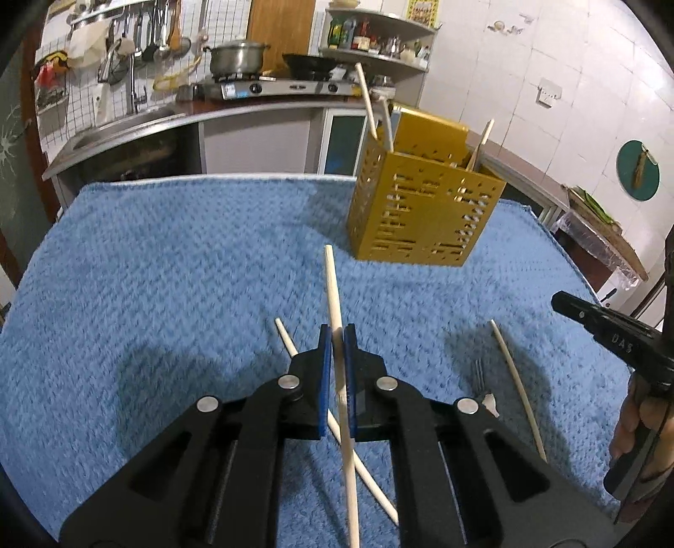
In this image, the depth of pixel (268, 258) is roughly 27 cm.
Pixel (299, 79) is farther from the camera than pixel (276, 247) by 72 cm.
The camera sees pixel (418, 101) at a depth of 152 cm.
